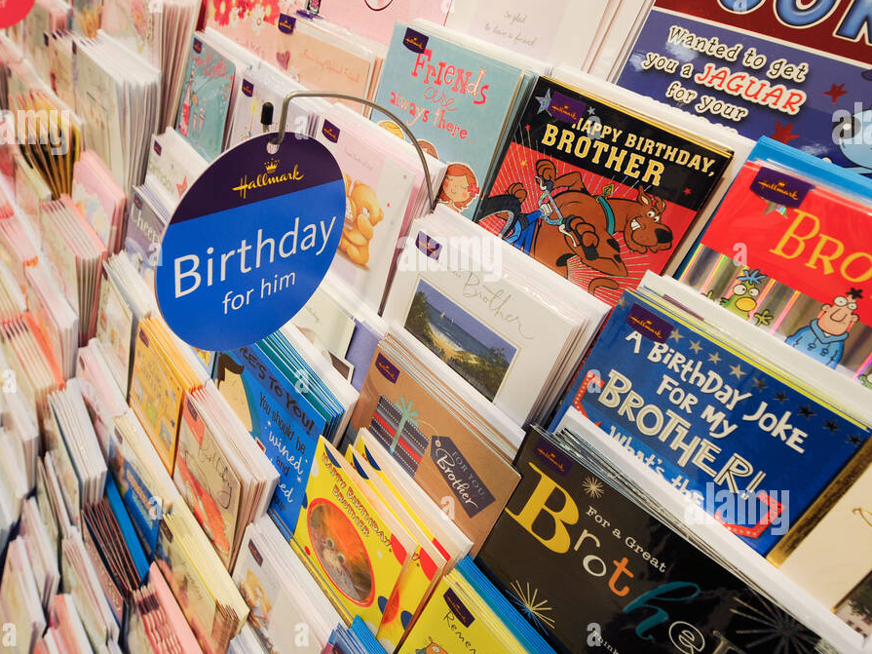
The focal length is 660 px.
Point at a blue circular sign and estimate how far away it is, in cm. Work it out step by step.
Position in the image: (249, 243)
Endpoints: (183, 339), (318, 141)
Apparent size = √((318 - 183)² + (339 - 141)²) = 240 px
True size ≈ 14.9 cm
Distance = focal length · true size / apparent size = 660 · 14.9 / 240 = 41.0 cm
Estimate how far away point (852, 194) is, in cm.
31.2
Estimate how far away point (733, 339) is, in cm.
34.0
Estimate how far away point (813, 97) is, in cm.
33.5
